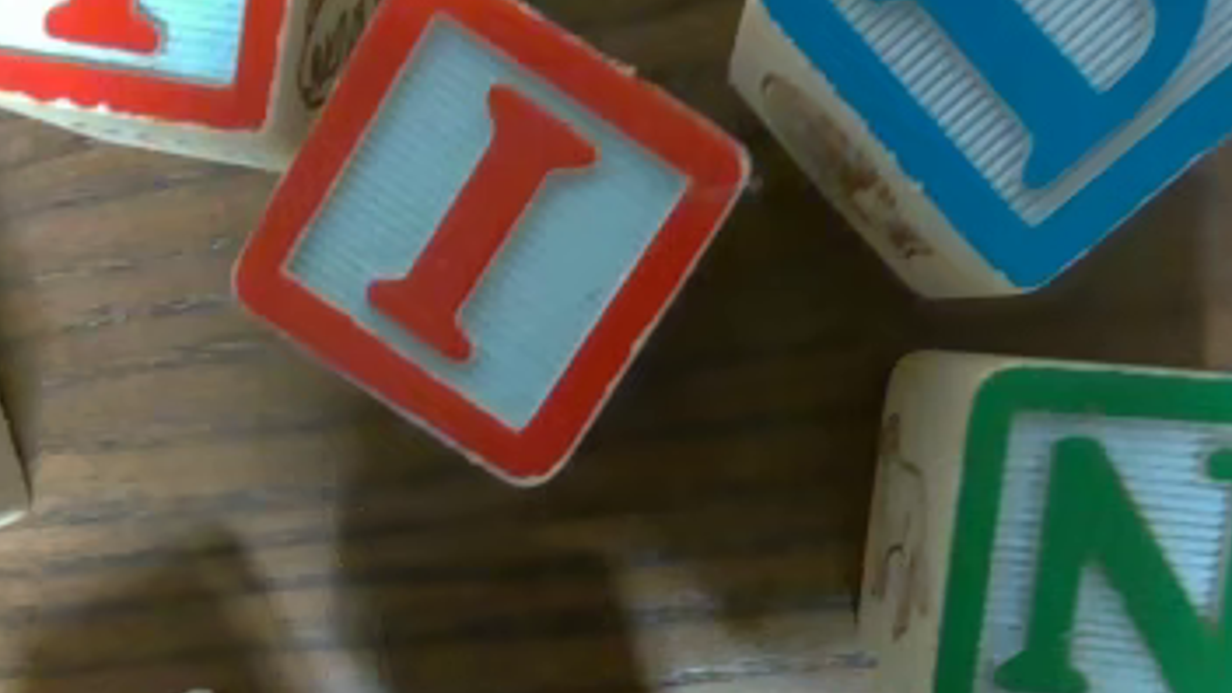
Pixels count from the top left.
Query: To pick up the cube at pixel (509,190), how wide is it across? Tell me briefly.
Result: Maybe 3 cm.
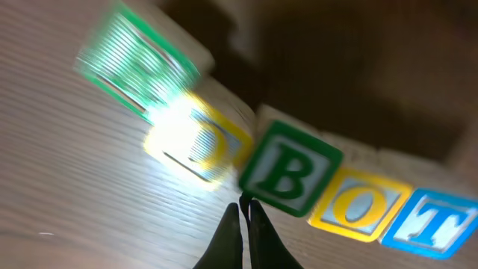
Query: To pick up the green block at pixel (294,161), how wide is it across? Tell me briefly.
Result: Maybe 3 cm.
